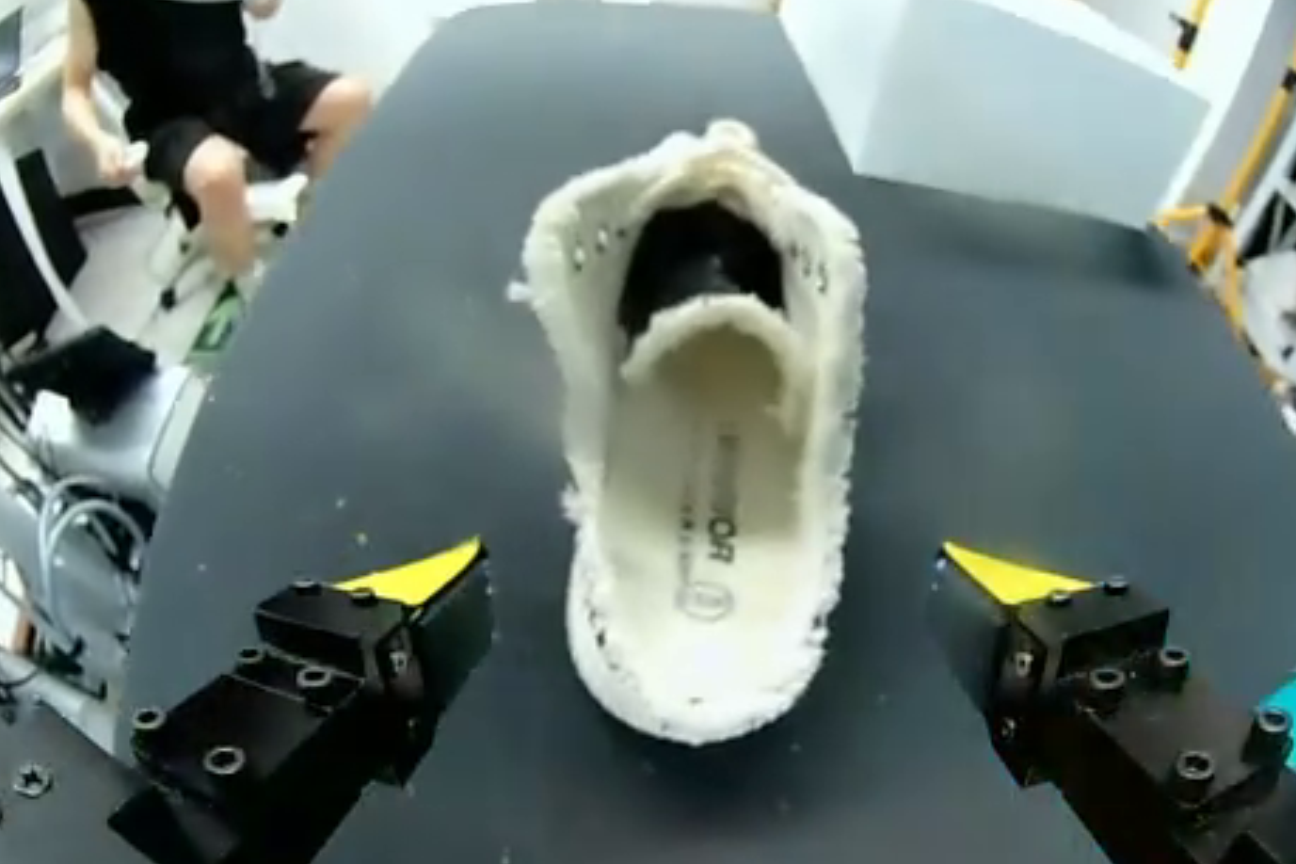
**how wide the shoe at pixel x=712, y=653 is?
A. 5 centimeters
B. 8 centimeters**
B

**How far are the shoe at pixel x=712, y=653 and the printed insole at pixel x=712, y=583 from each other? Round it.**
2 centimeters

